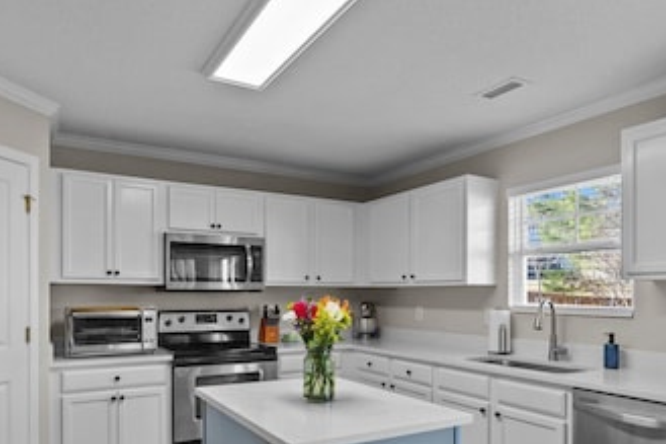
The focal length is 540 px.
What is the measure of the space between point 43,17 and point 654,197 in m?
2.97

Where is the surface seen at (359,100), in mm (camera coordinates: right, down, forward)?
(169, -721, 3493)

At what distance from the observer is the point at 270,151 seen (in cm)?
468

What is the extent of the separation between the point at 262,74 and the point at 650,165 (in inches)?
80.4

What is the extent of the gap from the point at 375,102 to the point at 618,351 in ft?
6.89

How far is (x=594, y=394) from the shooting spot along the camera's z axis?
8.32ft

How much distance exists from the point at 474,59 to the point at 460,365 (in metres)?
1.79

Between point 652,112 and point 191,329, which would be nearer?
point 652,112

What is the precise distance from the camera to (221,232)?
448cm

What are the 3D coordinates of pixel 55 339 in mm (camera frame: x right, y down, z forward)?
(-2065, 898, 4030)

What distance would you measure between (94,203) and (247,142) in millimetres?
1237

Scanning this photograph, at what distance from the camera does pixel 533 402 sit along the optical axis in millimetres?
2829

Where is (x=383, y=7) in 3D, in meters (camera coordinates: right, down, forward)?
(0.22, -0.87, 2.41)

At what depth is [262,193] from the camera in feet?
15.6

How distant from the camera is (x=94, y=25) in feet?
8.53

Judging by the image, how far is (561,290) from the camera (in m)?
3.58

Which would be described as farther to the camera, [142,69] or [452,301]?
[452,301]

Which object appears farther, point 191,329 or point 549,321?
point 191,329

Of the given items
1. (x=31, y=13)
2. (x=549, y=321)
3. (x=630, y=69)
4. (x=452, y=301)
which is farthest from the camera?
(x=452, y=301)

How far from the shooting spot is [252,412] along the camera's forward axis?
181 centimetres

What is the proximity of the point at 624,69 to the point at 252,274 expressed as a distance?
3.00m

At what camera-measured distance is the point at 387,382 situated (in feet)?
13.1

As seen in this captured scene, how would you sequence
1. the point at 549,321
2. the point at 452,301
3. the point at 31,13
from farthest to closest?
the point at 452,301, the point at 549,321, the point at 31,13
